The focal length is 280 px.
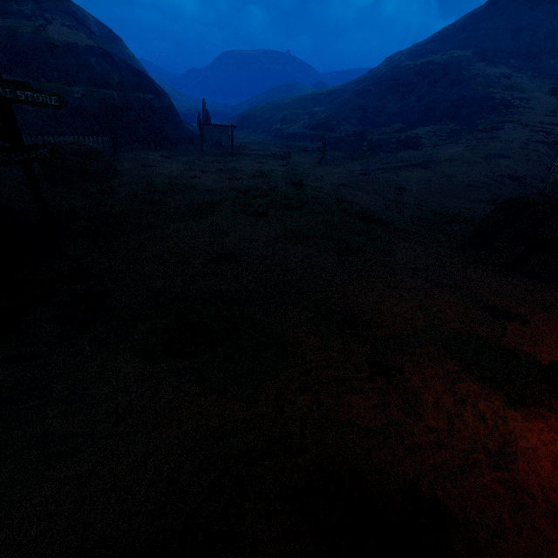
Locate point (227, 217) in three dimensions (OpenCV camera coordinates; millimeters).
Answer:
(-1708, -2024, 9188)

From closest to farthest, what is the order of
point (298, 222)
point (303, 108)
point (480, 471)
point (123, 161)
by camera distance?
1. point (480, 471)
2. point (298, 222)
3. point (123, 161)
4. point (303, 108)

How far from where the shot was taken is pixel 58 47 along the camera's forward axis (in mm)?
20641

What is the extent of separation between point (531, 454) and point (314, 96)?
64301 mm

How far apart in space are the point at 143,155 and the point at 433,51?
46.0 meters

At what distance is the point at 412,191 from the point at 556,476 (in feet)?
48.0

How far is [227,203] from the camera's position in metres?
10.5

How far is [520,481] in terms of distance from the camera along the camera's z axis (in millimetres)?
2762

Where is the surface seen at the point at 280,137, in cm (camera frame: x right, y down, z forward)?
(19, -2011, 3959)

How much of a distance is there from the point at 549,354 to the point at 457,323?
1319 millimetres

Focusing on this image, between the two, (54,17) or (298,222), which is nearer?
(298,222)

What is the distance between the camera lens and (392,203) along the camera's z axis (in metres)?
12.6

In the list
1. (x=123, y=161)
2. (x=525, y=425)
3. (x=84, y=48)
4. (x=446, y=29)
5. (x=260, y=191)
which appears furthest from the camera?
(x=446, y=29)

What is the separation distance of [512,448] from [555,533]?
29.0 inches

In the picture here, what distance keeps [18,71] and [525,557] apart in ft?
102

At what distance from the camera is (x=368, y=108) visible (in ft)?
118

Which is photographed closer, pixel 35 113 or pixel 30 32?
pixel 35 113

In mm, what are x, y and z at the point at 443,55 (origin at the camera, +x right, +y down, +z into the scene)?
(20341, -27679, 34531)

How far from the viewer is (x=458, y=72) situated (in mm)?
30516

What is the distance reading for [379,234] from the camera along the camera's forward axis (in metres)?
8.94

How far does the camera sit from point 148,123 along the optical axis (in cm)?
2219

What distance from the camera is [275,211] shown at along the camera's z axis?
10.1 metres
